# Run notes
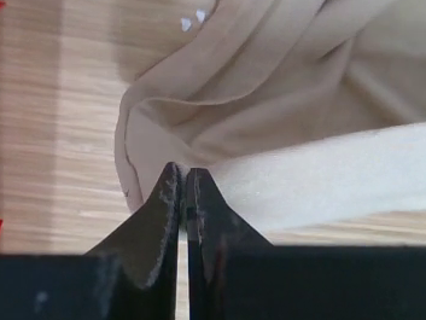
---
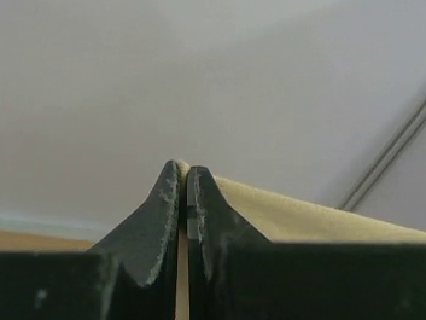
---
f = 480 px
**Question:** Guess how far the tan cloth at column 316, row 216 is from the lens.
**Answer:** 9 inches

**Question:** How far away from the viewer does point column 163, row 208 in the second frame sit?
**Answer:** 4 inches

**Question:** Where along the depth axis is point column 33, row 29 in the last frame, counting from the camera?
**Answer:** 26 inches

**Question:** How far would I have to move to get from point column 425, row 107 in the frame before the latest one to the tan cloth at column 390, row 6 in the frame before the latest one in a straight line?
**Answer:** 3 inches

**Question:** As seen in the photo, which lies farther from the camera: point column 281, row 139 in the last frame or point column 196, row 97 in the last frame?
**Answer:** point column 281, row 139 in the last frame

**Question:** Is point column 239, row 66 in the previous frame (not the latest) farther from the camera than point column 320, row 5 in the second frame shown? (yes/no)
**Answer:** no

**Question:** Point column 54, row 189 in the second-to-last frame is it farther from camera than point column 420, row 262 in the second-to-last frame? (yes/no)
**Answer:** yes

